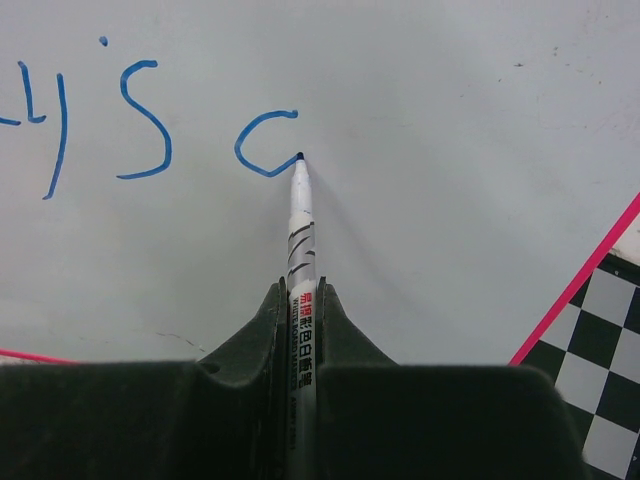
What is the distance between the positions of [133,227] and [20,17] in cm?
9.3

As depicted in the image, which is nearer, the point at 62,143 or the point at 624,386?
the point at 62,143

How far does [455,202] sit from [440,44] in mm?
67

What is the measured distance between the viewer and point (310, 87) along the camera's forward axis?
0.485ft

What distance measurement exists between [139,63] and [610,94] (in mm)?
176

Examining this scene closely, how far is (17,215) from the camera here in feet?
0.64

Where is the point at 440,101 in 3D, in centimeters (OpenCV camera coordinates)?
(4.5, -5.4, 14.9)

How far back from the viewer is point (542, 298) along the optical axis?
0.683 feet

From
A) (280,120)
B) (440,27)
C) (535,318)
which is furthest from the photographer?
(535,318)

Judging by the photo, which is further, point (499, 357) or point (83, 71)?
point (499, 357)

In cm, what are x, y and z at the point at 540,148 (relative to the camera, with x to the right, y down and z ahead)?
(8.8, -3.8, 15.8)

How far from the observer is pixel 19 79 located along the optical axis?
0.502 ft

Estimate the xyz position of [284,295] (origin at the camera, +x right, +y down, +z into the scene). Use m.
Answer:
(-0.013, 0.018, 0.130)

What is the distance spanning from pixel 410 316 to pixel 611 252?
226 mm

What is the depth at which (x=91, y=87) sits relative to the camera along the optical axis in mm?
153

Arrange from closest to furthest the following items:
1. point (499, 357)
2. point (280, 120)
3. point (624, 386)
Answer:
1. point (280, 120)
2. point (499, 357)
3. point (624, 386)

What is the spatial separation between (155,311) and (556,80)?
22.7 cm

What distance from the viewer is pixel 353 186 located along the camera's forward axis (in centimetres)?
17.3

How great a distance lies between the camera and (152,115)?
0.16 metres

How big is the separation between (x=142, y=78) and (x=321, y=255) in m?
0.11

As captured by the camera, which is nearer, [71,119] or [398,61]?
[398,61]

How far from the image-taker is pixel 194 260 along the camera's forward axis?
20.5 centimetres

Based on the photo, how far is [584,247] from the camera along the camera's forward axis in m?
0.19
